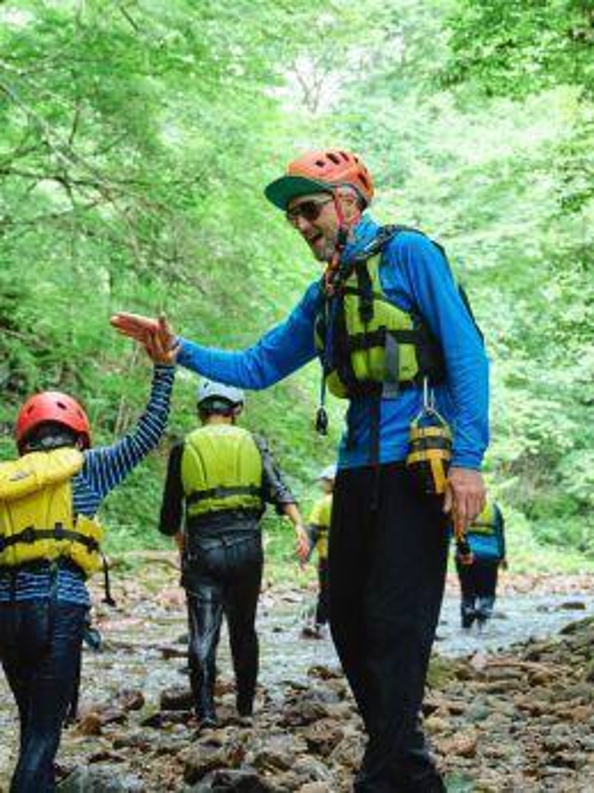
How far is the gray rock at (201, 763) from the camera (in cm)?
559.0
